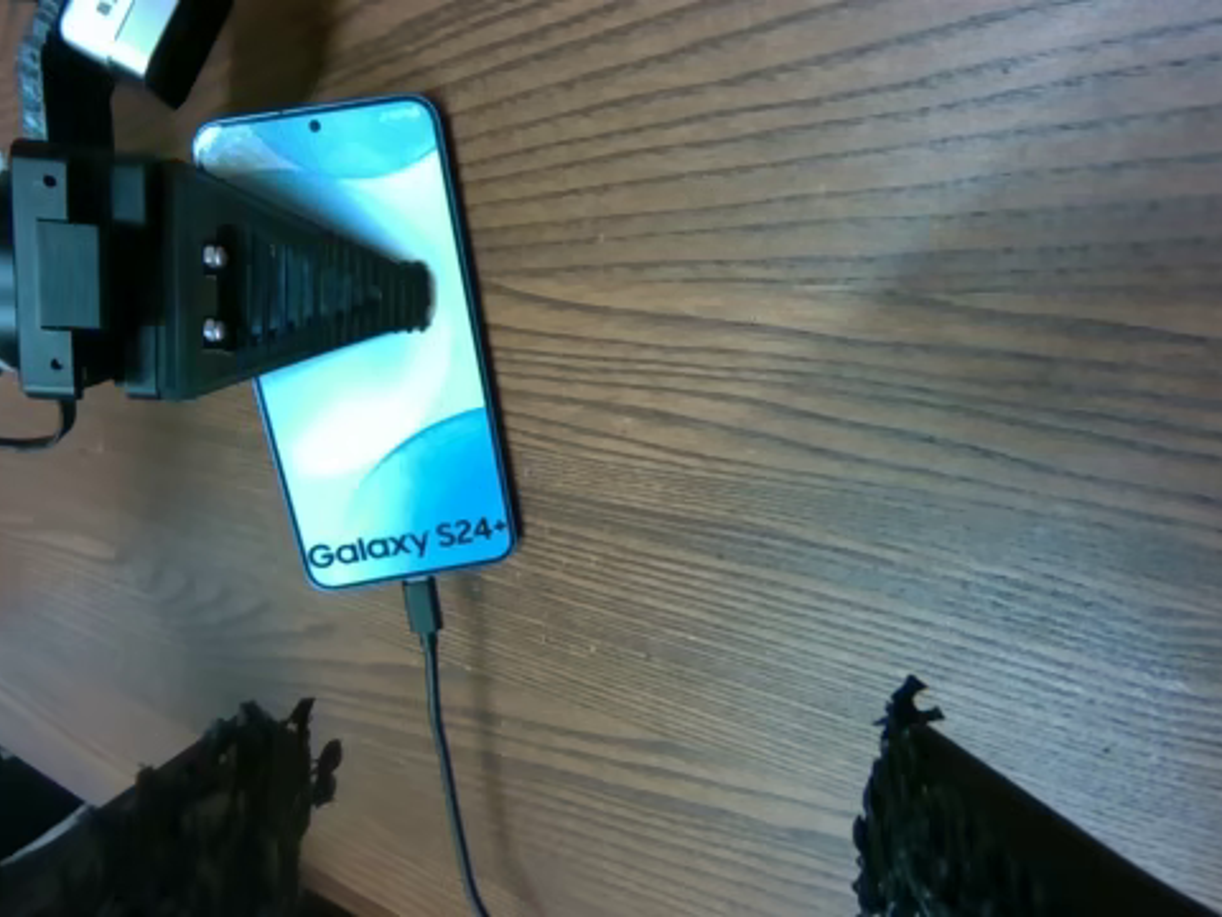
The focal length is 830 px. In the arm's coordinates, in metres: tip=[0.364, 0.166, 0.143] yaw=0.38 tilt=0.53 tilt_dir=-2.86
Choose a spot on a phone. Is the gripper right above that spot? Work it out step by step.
Phone: pixel (380, 408)
Spot straight below the gripper: (891, 402)
Error right in the picture ≈ -0.165 m
Error up in the picture ≈ -0.024 m
Picture right, in the arm's axes = (cos(yaw), sin(yaw)) = (cos(0.38), sin(0.38)) = (0.929, 0.371)
Picture up, in the arm's axes = (-sin(yaw), cos(yaw)) = (-0.371, 0.929)
Move = error right × picture right + error up × picture up = -0.165 × (0.929, 0.371) + (-0.024) × (-0.371, 0.929) = (-0.144, -0.084) m
Goal = tip + move = (0.364, 0.166) + (-0.144, -0.084) = (0.220, 0.082) m
Length of the move = √((-0.144)² + (-0.084)²) = 0.167 m
Lined up (within 0.02 m)? 0.167 ≥ 0.02, so no
